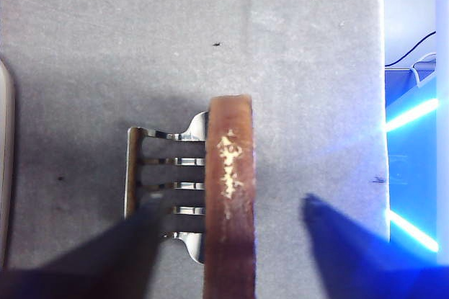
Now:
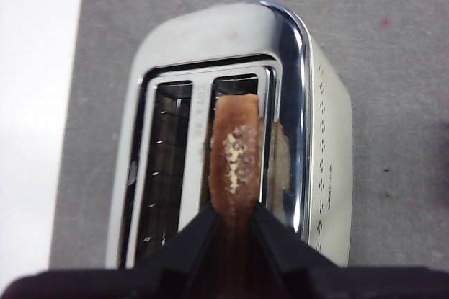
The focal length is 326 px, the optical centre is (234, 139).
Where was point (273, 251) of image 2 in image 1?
on the gripper
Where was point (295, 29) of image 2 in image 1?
out of view
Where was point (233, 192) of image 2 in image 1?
moved
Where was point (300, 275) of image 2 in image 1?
on the gripper
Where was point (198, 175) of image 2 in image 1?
out of view
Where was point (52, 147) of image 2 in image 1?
out of view
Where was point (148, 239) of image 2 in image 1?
out of view
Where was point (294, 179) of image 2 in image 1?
out of view
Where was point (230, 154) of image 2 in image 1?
moved
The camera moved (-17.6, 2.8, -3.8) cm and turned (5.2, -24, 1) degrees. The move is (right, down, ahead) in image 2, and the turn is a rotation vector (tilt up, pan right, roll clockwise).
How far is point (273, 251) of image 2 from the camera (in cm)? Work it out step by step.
In image 1: it moves with the camera, so can't triangulate
Estimated depth ~ 8.7 cm
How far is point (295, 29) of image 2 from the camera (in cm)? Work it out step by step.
In image 1: out of view, so can't triangulate
Estimated depth ~ 21.3 cm
